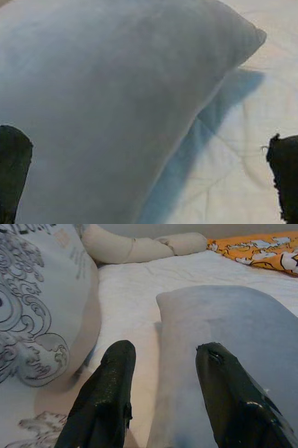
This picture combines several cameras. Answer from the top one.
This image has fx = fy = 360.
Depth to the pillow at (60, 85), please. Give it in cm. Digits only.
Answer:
20.7
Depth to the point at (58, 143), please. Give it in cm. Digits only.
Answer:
19.2
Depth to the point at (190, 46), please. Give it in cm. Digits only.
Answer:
27.7
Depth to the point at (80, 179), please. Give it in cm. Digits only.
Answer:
19.3
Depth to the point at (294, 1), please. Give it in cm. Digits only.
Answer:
54.2
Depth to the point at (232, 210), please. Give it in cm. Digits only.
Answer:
30.1
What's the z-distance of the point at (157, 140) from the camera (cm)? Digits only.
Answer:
23.4
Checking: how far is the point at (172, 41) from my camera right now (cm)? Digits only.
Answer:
26.6
